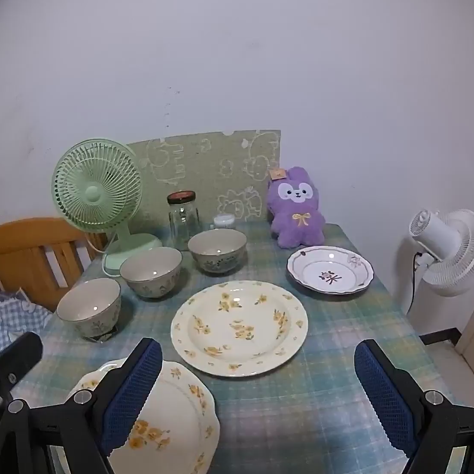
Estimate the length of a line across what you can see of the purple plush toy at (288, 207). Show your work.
Real size: about 12.4 cm
Opposite edges: (270, 211), (318, 203)
Size in the image = sqrt((318 - 270)^2 + (211 - 203)^2) = 49 px
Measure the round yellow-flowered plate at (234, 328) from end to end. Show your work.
Real size: about 20.3 cm
Opposite edges: (171, 328), (307, 328)
Size in the image = 307 - 171 = 136 px
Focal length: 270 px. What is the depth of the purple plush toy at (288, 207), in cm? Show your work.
Depth = focal length * real size / size in the image = 270 * 12.4 / 49 = 68.3 cm
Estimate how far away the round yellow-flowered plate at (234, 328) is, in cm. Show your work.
Depth = focal length * real size / size in the image = 270 * 20.3 / 136 = 40.3 cm
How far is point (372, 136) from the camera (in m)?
0.648
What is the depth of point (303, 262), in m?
0.557
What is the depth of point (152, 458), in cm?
22.7
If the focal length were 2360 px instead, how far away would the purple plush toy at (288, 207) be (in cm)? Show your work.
Depth = focal length * real size / size in the image = 2360 * 12.4 / 49 = 597.2 cm
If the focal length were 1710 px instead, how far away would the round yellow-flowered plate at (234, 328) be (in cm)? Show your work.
Depth = focal length * real size / size in the image = 1710 * 20.3 / 136 = 255.2 cm
